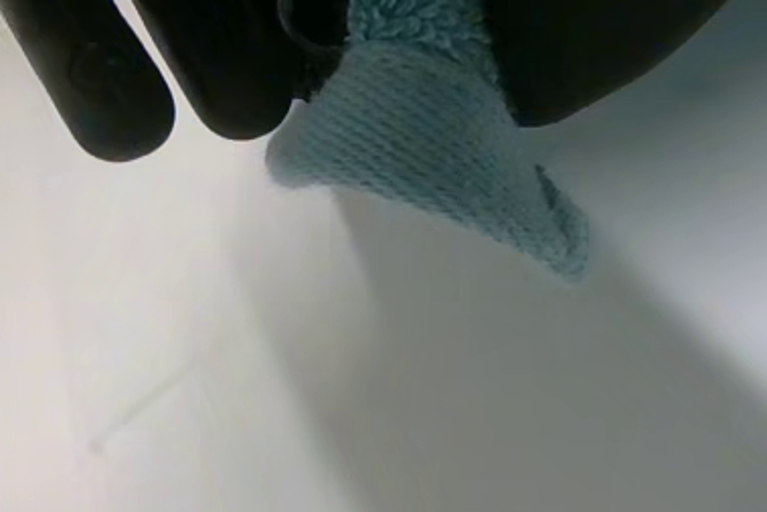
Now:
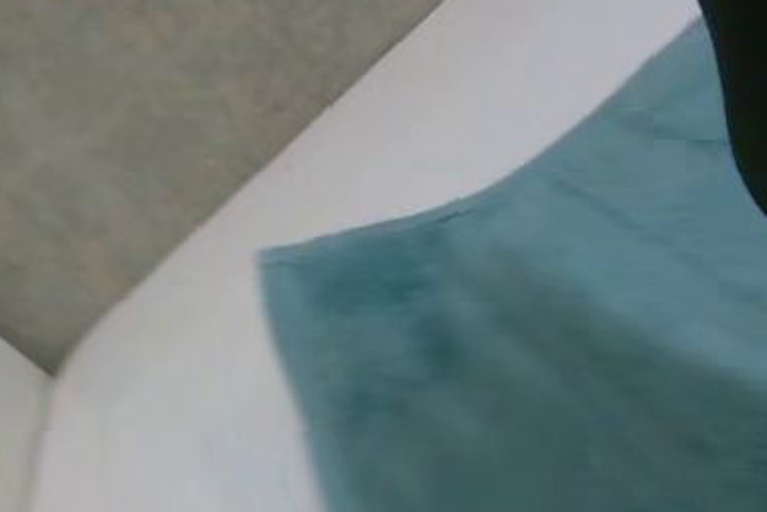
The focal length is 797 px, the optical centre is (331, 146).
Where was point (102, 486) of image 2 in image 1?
[36, 101]
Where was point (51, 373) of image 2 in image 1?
out of view
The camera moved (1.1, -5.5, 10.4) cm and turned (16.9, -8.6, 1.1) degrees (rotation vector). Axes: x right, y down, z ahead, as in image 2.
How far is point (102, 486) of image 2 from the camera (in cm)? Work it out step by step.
Same point in image 1: (36, 101)
Lens distortion: small
Corrected for the turn = (36, 101) rotated by (-16.9, 8.6, -1.1) degrees = (162, 342)
Shift in y = 342 − 486 = -144 px
Pixels from centre = 342 − 146 = 196 px
Depth = (focal length × move down − pixels from centre × move ahead) / shift = (797 × (-5.5) − 196 × 10.4) / (-144) = (-4383.5 − 2038.4) / (-144) = -6421.9 / (-144) = 44.6 cm
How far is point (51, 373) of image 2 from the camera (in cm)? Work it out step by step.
Same point in image 1: out of view, so can't triangulate
Depth ≈ 64.7 cm
